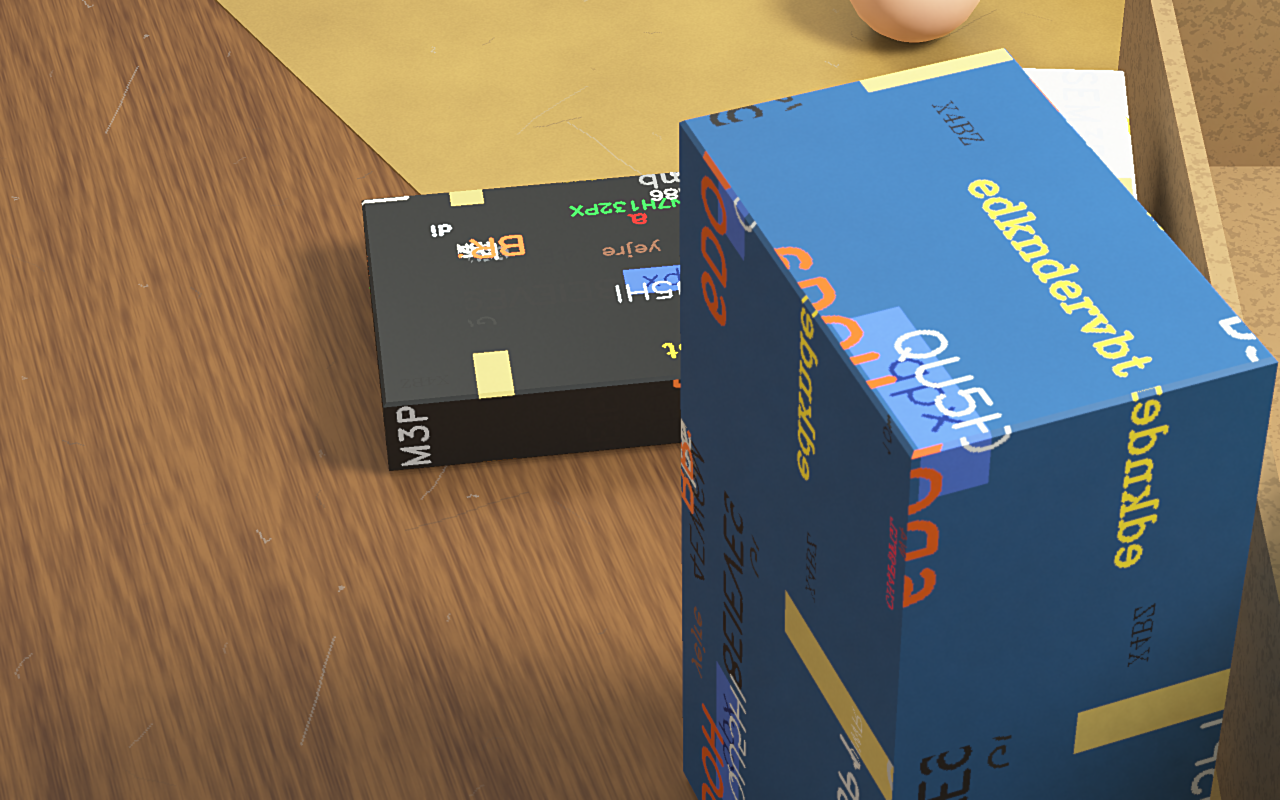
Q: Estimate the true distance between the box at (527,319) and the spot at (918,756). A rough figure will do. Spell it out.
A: twenty-four centimetres
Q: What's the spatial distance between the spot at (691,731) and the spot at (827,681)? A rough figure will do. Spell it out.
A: ten centimetres
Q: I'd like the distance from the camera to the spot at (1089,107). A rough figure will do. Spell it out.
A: sixty-nine centimetres
